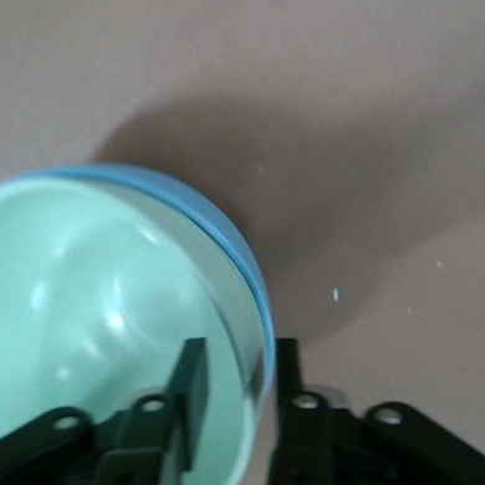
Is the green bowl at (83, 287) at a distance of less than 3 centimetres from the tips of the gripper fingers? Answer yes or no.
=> No.
